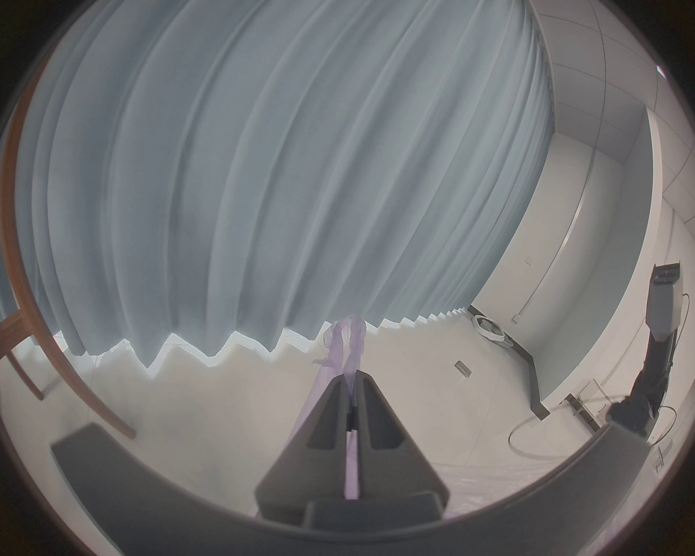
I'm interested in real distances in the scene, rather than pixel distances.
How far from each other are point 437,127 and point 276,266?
725 mm

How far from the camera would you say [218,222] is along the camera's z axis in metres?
0.311

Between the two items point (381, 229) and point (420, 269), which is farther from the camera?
point (420, 269)

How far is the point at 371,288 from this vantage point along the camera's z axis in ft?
2.475

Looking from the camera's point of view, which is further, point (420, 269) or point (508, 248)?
point (508, 248)

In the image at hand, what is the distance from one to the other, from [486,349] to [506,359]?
32.2 cm

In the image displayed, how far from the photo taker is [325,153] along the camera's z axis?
371 millimetres

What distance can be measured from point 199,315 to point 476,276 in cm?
202.6

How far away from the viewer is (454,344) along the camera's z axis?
1.261 m

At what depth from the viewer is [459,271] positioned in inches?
48.77

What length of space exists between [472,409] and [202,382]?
114.5cm

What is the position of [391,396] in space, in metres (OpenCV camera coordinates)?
(0.173, 0.464, 0.661)

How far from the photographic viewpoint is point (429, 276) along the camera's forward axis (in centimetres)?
102.1

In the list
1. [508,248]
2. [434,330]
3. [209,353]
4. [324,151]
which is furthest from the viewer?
[508,248]

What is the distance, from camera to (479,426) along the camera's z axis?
2.054 feet

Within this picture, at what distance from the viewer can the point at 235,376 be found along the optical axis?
481 millimetres

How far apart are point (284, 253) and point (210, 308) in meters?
0.231

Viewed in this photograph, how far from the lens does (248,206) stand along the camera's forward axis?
378 millimetres

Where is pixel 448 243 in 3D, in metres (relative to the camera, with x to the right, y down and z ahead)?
(0.543, -0.195, 0.931)

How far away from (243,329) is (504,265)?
263.7 cm

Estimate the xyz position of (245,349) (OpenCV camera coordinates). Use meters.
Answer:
(-0.352, 0.243, 0.576)

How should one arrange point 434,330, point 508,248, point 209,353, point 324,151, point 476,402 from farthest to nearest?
point 508,248
point 434,330
point 476,402
point 209,353
point 324,151

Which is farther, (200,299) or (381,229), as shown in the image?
(381,229)
